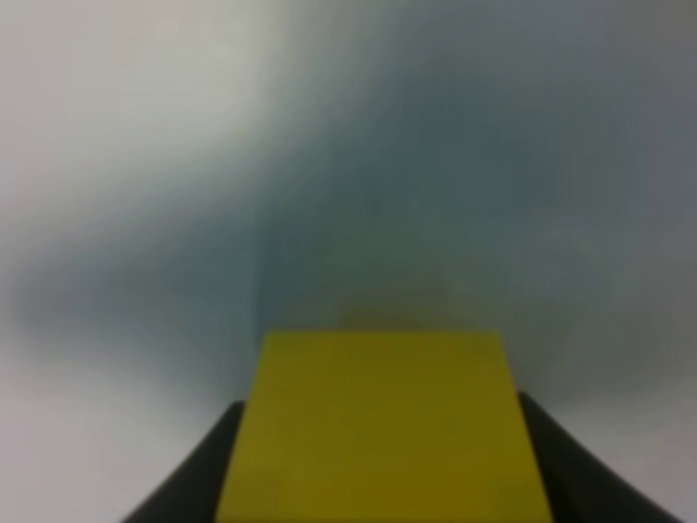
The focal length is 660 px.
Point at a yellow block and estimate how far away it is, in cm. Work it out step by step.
Location: (371, 427)
Edges: (241, 427), (524, 427)
Apparent span = 524 - 241 = 283 px
True span ~ 3.9 cm
Depth = focal length * true span / apparent span = 660 * 3.9 / 283 = 9.1 cm
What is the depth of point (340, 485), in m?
0.084
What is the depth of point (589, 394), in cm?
13.5
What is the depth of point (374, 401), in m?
0.096
